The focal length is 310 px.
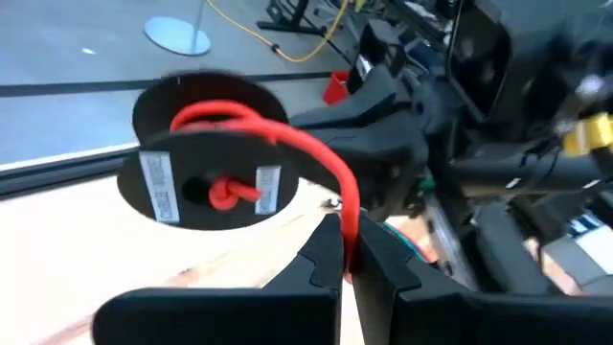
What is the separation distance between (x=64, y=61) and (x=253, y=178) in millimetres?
1900

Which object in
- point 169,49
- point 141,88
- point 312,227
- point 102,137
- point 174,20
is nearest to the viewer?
point 312,227

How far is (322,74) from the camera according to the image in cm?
269.0

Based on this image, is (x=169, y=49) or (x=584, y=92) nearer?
(x=584, y=92)

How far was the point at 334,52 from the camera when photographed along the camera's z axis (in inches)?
123.82

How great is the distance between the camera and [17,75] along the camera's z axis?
1.343 m

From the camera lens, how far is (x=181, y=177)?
0.119 m

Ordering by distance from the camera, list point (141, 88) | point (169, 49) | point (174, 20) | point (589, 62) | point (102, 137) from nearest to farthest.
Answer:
point (589, 62)
point (102, 137)
point (141, 88)
point (169, 49)
point (174, 20)

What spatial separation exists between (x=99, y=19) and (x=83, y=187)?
2.026 meters

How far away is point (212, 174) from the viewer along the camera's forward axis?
12.0 cm

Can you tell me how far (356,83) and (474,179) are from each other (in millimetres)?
108

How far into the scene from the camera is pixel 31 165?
31.2cm

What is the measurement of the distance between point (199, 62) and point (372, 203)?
2113 mm

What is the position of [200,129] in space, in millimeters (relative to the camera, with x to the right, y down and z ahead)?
(-37, -16, 106)

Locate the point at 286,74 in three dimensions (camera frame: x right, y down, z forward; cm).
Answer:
(-17.6, -79.0, 241.6)

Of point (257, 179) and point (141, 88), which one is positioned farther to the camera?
point (141, 88)

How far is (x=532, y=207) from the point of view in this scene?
50.0 cm

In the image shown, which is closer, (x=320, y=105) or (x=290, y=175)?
(x=290, y=175)

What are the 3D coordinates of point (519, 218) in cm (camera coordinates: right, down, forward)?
(36.2, 7.3, 52.9)

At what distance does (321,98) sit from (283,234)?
2120mm

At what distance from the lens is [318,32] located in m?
3.265

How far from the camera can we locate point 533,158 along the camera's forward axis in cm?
16.6

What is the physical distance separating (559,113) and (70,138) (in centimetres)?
157.1
